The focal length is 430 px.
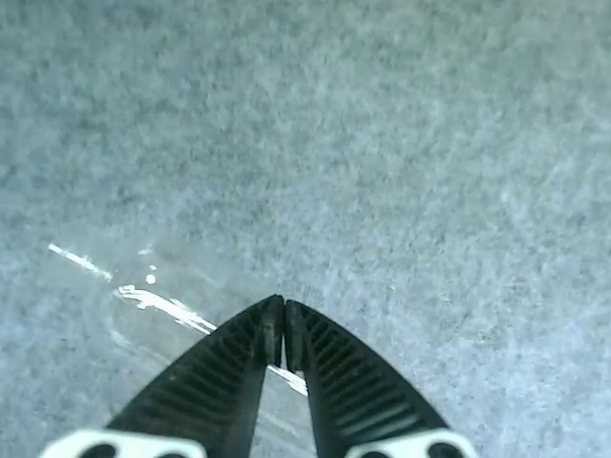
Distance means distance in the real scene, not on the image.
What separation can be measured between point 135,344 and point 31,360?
4.0 cm

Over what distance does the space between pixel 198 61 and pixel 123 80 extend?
1.02 inches

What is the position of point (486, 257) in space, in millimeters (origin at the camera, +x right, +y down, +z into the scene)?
(61, 10, 154)

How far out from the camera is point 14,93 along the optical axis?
0.146m

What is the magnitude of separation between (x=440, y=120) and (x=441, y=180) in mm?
20

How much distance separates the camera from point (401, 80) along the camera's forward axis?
0.144 meters

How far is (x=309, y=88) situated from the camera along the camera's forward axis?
5.70 inches

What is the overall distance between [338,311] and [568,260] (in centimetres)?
8.4

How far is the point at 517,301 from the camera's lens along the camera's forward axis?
156 millimetres

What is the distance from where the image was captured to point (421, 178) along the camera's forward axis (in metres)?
0.149

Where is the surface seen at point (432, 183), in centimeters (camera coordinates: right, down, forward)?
(4.0, -1.6, 15.0)

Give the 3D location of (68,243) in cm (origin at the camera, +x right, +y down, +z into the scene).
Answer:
(-8.8, 0.5, 15.4)

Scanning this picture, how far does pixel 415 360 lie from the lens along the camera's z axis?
16.0 cm

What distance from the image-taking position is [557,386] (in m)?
0.161

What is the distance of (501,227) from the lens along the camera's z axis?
15.2 cm

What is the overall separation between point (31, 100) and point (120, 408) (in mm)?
115

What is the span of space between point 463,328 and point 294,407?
7.0cm

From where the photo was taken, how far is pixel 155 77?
14.5 cm
